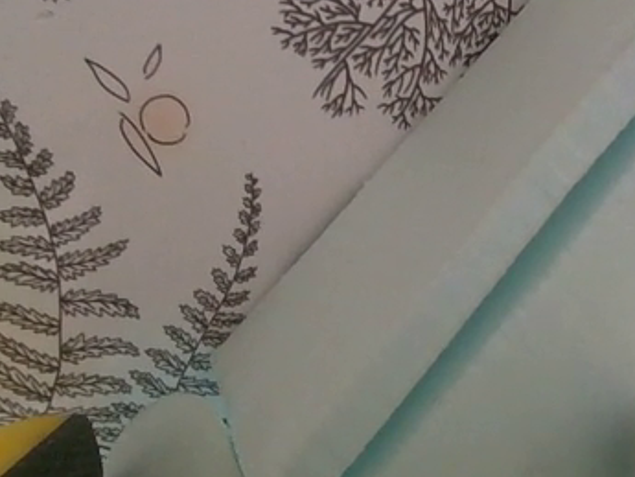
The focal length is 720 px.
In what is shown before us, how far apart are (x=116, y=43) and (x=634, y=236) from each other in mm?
74

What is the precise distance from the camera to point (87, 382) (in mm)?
113

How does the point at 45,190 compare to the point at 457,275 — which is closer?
the point at 457,275

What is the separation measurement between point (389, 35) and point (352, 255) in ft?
0.124

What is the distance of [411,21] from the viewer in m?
0.115

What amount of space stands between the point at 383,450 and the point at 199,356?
0.145 feet

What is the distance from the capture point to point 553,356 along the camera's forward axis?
0.087 meters

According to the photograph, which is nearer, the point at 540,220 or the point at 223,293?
the point at 540,220

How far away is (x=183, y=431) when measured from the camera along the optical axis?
0.342ft

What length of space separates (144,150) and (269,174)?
19 mm

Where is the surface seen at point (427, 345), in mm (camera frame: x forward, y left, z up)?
(80, -12, -12)

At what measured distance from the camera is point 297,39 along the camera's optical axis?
109 millimetres

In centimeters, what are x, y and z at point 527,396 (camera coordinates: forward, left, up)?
(8.7, -2.5, -1.9)

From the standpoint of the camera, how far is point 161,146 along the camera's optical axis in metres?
0.107

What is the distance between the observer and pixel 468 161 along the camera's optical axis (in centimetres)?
9.3

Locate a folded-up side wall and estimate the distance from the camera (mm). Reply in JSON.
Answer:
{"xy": [501, 199], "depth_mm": 81}

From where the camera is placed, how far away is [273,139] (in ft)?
0.368

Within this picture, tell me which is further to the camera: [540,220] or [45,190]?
[45,190]
